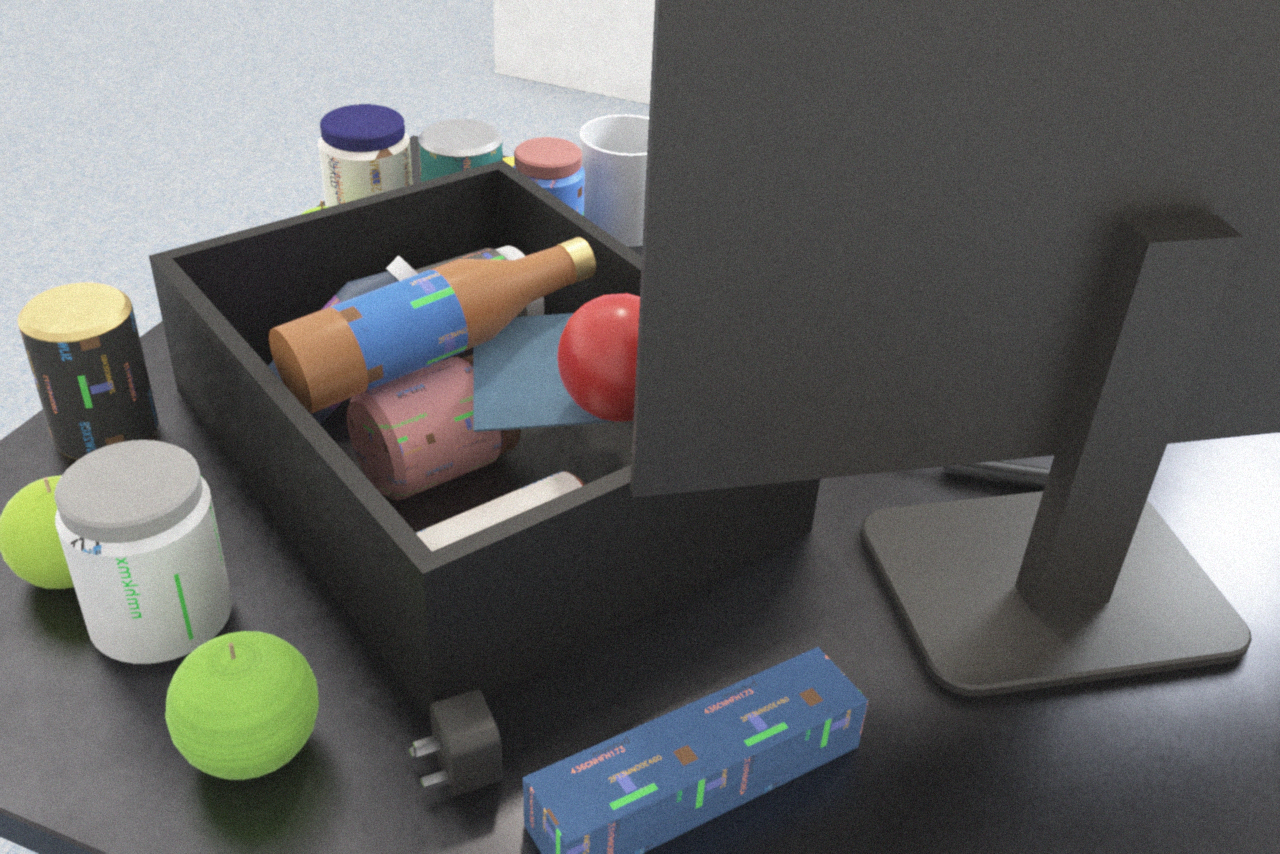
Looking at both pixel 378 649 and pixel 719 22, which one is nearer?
pixel 719 22

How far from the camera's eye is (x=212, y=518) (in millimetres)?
759

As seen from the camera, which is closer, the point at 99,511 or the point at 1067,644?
the point at 99,511

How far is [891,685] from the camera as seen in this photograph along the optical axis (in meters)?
0.79

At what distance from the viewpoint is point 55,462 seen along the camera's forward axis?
921 mm

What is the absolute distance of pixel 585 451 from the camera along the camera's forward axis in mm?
954

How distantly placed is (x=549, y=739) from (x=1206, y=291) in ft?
1.45

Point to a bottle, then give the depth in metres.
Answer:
(415, 322), 0.841 metres

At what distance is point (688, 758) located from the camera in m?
0.68

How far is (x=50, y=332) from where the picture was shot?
85.8cm

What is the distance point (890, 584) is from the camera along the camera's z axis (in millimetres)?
845

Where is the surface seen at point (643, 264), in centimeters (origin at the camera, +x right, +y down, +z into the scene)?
(0.2, -8.2, 64.7)

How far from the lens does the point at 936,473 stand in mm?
956

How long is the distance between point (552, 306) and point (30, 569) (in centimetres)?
45.1

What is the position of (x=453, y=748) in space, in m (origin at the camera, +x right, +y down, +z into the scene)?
(-0.099, 0.171, 0.683)

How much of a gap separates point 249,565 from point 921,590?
44.2 cm

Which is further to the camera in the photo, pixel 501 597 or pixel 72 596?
pixel 72 596

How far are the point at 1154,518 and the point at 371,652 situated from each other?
21.59 inches
